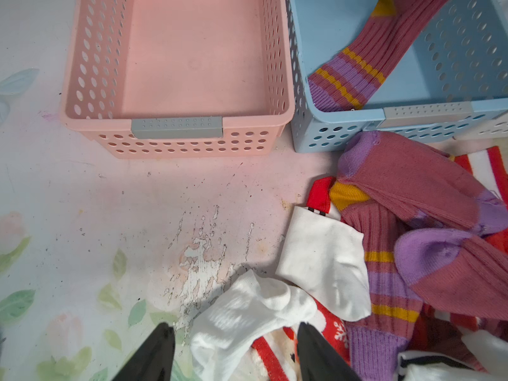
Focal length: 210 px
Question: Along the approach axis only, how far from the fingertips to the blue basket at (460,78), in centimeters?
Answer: 22.2

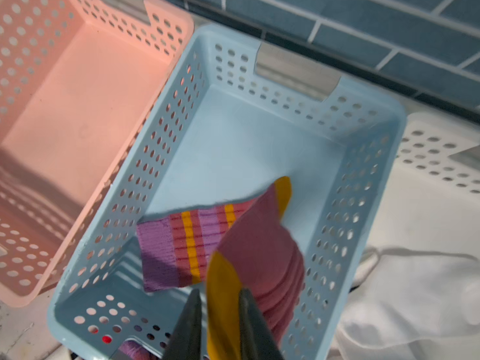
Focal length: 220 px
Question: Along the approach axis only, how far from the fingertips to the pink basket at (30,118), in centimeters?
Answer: 23.2

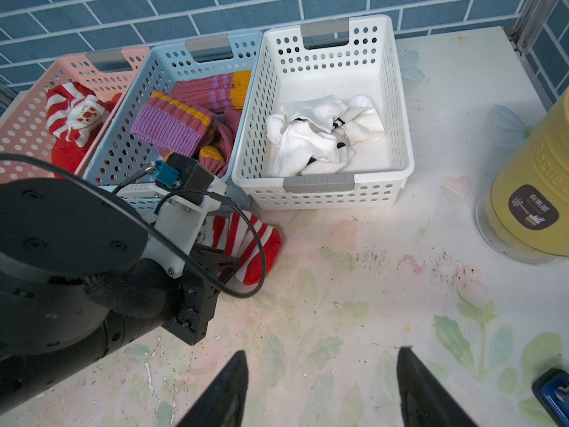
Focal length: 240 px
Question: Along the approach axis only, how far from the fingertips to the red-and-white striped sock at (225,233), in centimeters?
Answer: 19.3

